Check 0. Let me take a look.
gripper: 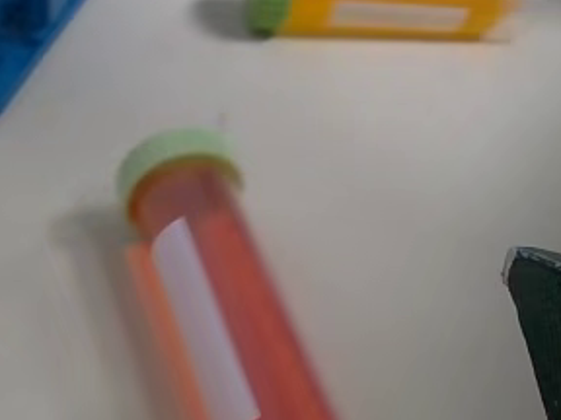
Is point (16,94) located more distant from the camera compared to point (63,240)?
Yes.
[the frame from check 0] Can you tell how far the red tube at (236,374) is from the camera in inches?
6.2 inches.
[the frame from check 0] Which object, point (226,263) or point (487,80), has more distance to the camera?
Point (487,80).
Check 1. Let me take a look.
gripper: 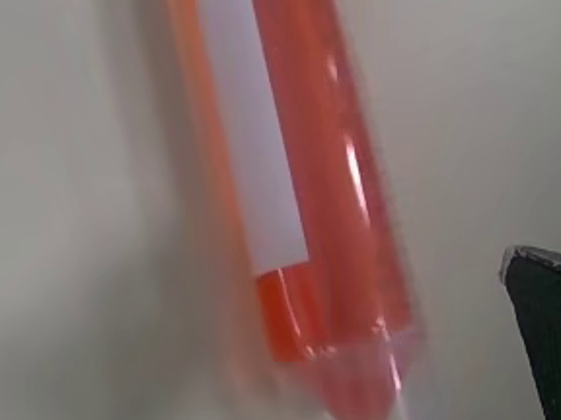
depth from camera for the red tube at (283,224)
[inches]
5.1 inches.
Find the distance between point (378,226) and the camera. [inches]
5.2 inches.
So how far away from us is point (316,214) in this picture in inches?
5.1 inches.
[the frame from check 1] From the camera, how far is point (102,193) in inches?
5.7 inches.
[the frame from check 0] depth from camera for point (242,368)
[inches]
6.2 inches.
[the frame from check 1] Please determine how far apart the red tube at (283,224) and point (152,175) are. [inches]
1.3 inches.
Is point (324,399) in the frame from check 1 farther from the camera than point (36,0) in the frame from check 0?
No.
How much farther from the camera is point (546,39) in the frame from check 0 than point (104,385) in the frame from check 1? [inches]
7.8 inches.
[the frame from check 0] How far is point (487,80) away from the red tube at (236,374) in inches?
7.4 inches.
